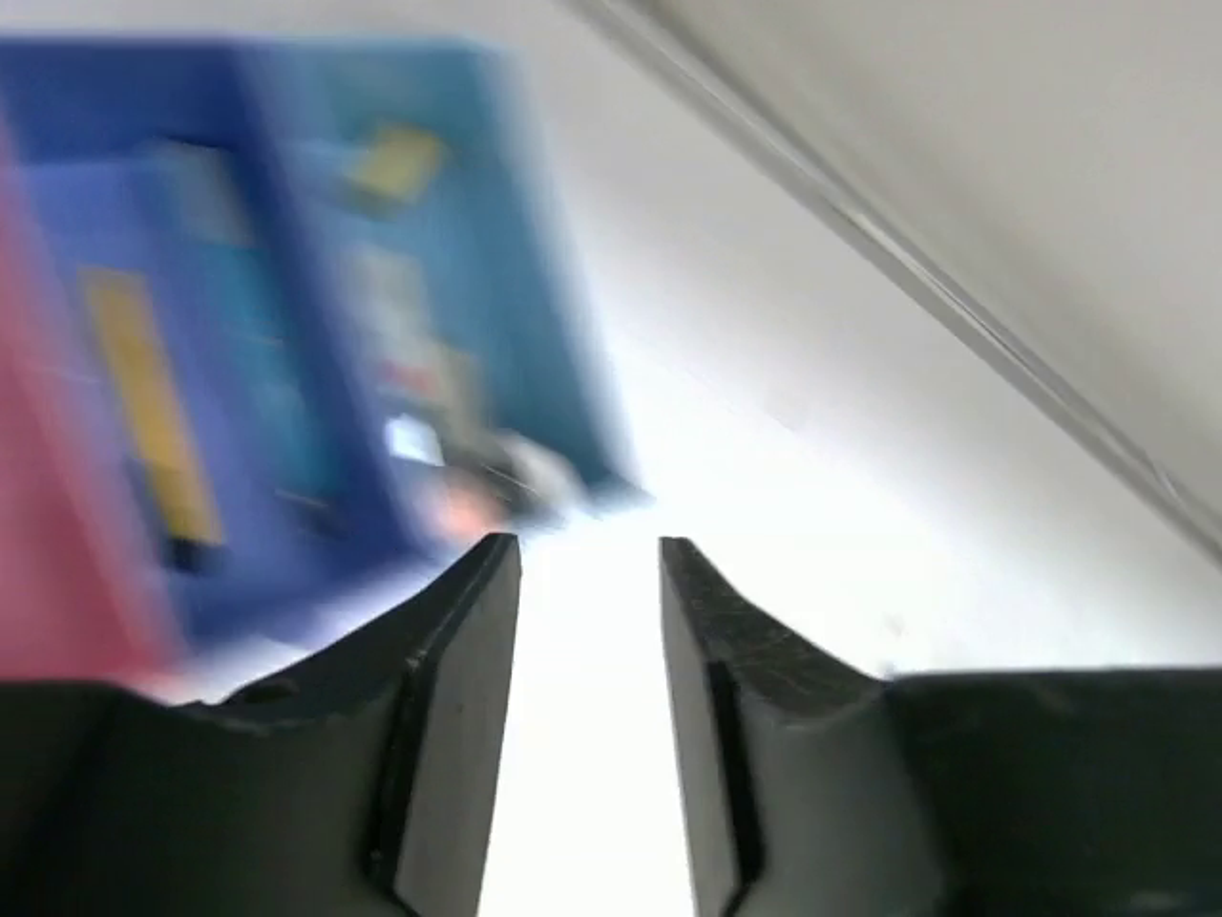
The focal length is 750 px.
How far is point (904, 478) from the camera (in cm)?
44.8
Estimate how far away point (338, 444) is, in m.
0.270
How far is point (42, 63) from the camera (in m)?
0.193
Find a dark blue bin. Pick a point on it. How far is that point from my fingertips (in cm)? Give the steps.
Where the fingertips would meet: pixel (586, 551), depth ≈ 14.9 cm
Dark blue bin: pixel (86, 104), depth ≈ 21.5 cm
Ahead = object depth - fingertip depth = 21.5 - 14.9 = 6.6 cm
Right of the fingertips ≈ -14.8 cm
Down from the fingertips ≈ -12.2 cm
Straight-line distance = √(ahead² + right² + down²) = √(6.6² + (-14.8)² + (-12.2)²) = 20.3 cm
